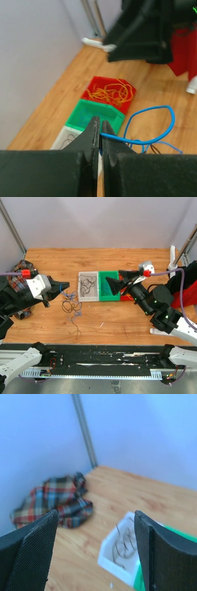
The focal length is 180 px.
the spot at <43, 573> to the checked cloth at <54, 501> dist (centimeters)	57.5
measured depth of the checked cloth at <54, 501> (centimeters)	67.3
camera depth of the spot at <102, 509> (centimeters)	72.1
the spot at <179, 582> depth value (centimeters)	6.3
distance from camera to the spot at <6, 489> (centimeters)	72.4
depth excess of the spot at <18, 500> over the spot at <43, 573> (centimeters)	66.0
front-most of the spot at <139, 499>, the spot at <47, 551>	spot at <47, 551>
